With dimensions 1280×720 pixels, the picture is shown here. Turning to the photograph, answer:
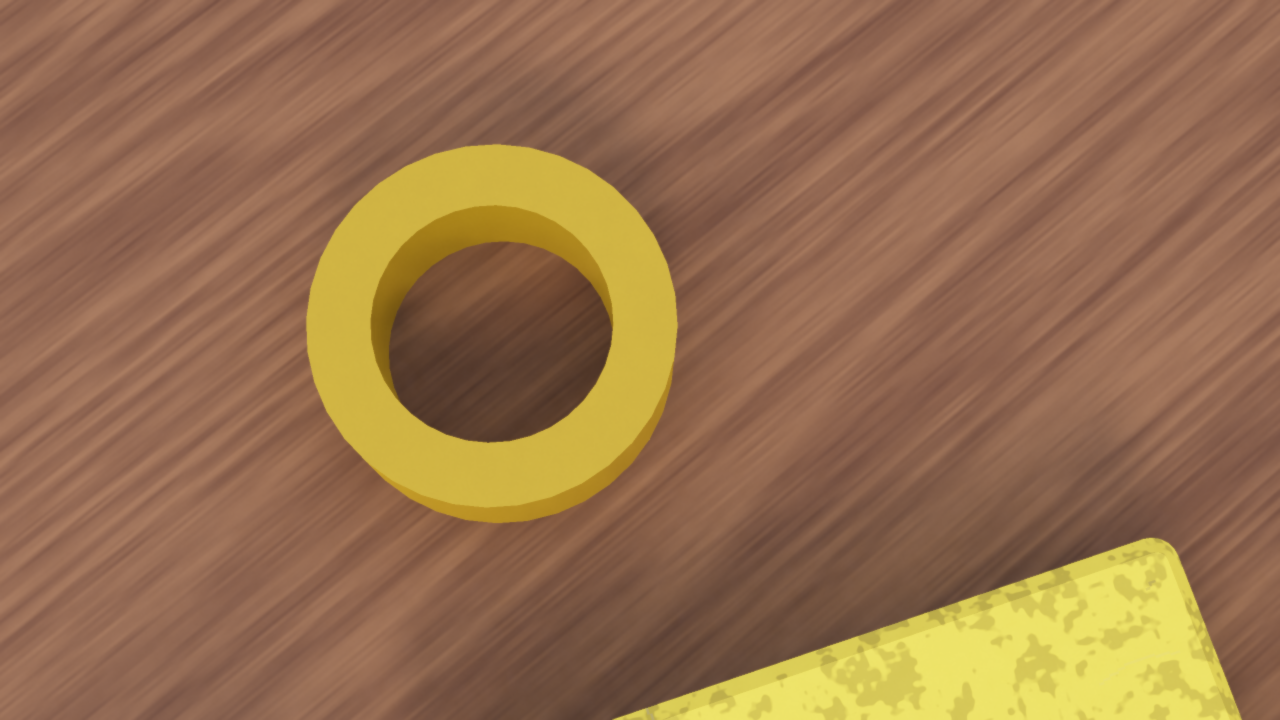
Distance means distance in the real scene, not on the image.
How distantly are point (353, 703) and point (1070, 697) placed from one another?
96 millimetres

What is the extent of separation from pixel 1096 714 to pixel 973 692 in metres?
0.015

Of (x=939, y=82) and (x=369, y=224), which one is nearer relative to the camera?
(x=369, y=224)

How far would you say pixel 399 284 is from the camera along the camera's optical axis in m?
0.261

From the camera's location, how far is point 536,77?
27.4 centimetres

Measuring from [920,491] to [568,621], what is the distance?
0.171 ft

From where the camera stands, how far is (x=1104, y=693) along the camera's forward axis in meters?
0.231

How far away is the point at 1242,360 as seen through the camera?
0.267 m

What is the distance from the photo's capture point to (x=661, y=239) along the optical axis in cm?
27.0

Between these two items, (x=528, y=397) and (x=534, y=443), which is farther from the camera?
(x=528, y=397)

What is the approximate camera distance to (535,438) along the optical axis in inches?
9.64

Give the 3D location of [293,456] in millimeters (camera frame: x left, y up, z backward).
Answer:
(48, -14, -263)

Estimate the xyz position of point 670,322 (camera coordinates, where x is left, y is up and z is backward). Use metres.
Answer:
(-0.004, 0.005, -0.248)

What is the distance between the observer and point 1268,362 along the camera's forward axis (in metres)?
0.266

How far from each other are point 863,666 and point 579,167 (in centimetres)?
7.6

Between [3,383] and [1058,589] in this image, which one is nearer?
[1058,589]

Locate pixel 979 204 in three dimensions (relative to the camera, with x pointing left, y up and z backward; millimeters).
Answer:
(-49, 22, -271)

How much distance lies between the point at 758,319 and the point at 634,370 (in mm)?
28

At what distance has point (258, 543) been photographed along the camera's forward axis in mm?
261

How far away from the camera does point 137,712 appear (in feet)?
0.842

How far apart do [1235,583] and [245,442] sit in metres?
0.139
